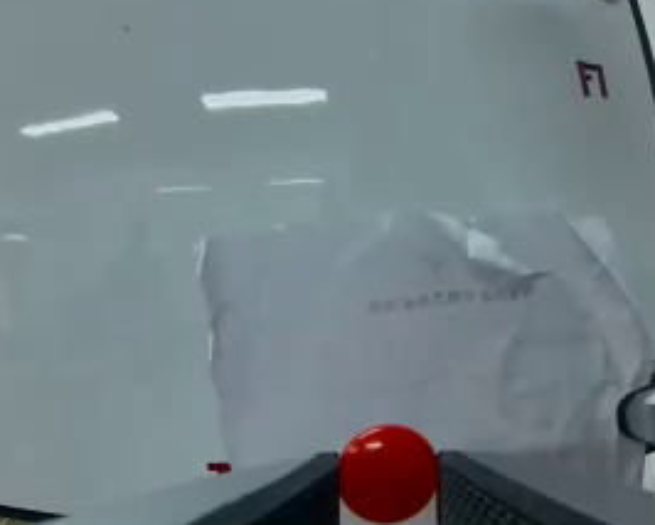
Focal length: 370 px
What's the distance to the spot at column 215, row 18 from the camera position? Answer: Estimated at 0.431 m.
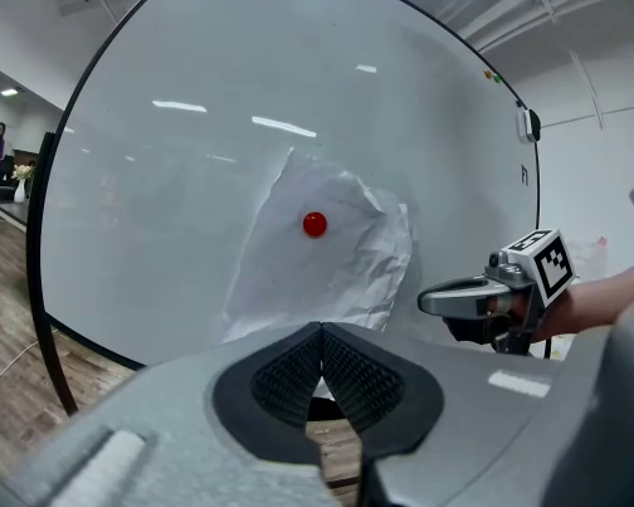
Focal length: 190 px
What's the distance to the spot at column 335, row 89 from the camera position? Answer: Estimated at 0.219 m.
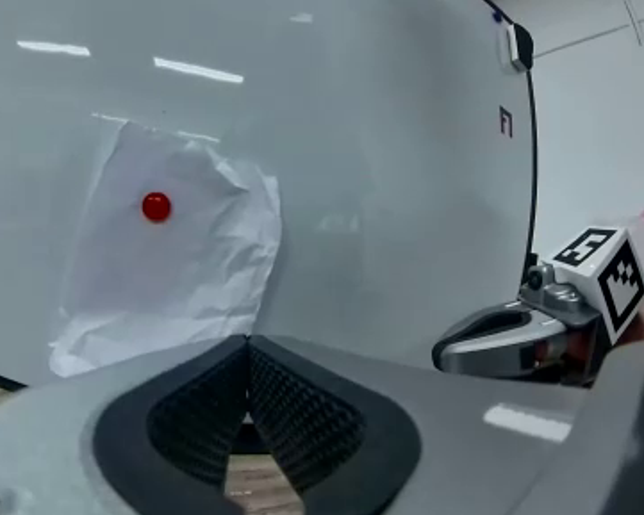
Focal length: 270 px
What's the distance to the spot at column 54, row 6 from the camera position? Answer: Estimated at 0.129 m.
